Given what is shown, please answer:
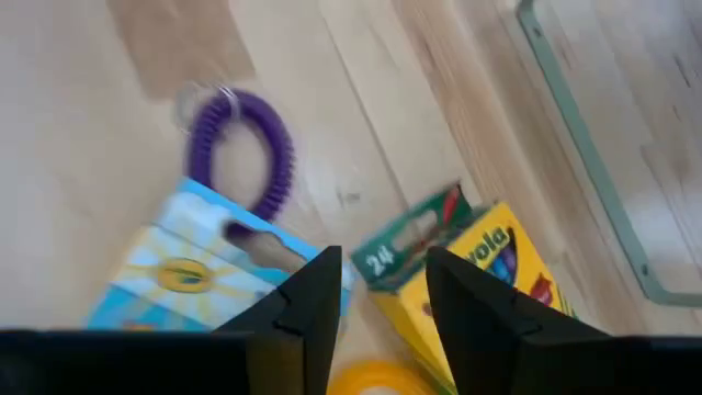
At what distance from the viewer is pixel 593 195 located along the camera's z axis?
0.229 m

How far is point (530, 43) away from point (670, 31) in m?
0.175

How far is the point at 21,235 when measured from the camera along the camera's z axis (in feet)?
0.390

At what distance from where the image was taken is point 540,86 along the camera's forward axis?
0.752 ft

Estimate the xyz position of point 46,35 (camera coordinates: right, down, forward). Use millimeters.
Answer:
(-115, -61, 133)

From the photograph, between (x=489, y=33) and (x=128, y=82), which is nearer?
(x=128, y=82)

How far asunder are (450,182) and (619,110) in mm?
167

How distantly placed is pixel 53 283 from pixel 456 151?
18.3 cm

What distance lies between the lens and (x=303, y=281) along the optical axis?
7.9 cm

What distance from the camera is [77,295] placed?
121 millimetres

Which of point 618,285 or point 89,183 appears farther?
point 618,285

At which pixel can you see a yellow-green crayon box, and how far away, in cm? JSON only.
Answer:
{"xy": [472, 240], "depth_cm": 15.1}

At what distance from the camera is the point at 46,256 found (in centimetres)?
12.0

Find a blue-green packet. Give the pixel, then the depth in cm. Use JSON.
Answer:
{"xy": [180, 273], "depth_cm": 11.0}

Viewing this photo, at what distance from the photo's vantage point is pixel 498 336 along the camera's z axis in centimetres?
6.5

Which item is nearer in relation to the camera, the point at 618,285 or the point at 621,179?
the point at 618,285

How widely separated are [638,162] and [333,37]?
0.234m

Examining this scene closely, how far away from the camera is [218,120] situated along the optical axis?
5.82 inches

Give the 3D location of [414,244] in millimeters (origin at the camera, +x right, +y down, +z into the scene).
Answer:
(30, 22, 173)
